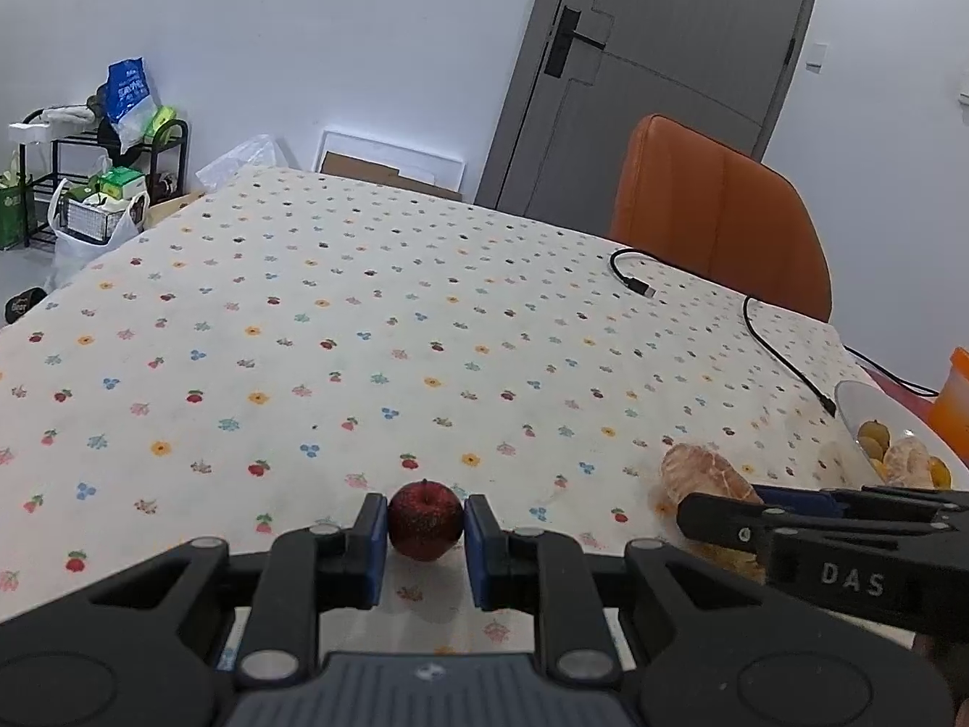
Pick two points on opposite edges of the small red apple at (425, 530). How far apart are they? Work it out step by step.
Actual size ≈ 2.4 cm
Edge pixels: (425, 480), (425, 562)
Size in the image = 562 - 480 = 82 px
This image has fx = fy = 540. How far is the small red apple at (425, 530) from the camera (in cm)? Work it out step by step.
Depth = focal length · actual size / size in the image = 540 · 2.4 / 82 = 15.8 cm
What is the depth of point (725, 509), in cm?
17.3
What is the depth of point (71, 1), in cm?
125.3
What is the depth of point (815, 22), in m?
1.125
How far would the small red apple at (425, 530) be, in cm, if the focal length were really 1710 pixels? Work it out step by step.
Depth = focal length · actual size / size in the image = 1710 · 2.4 / 82 = 50.0 cm
